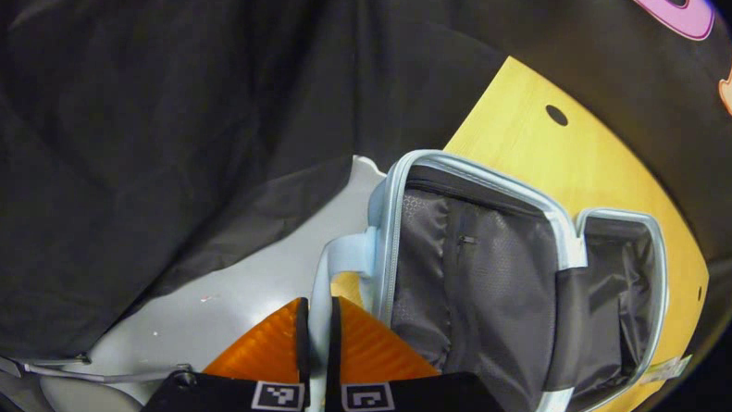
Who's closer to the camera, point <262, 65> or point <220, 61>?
Point <220, 61>
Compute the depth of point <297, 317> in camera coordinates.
Roughly 0.113 m
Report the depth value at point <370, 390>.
Roughly 0.069 m
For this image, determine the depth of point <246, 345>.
Roughly 0.090 m
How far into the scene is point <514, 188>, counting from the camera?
Roughly 0.200 m
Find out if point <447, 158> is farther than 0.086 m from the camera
Yes
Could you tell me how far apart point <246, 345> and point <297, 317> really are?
Roughly 0.028 m
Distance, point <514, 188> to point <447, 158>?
Roughly 0.063 m
